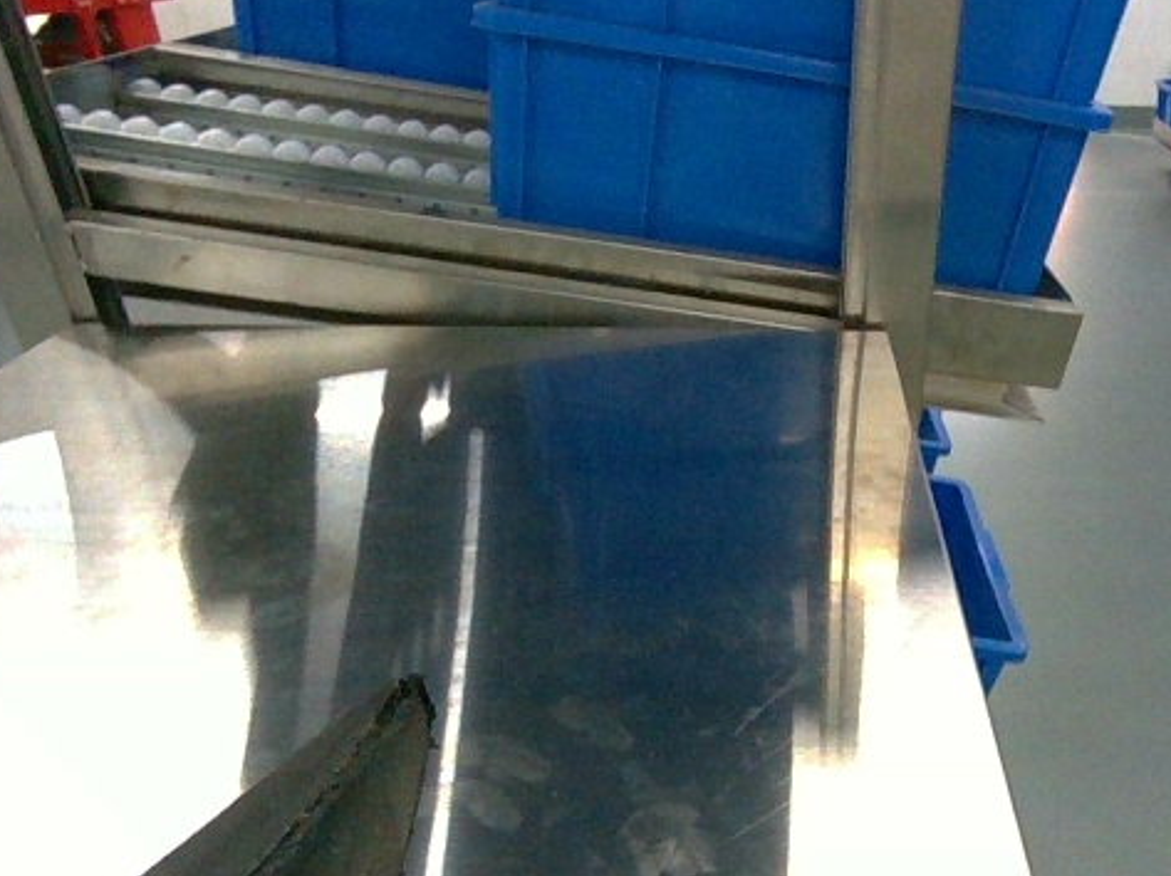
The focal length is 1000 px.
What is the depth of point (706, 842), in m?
0.339
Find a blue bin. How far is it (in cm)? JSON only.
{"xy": [1016, 149], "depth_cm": 75.1}
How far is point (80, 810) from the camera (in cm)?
34.9
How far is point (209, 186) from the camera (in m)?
0.754
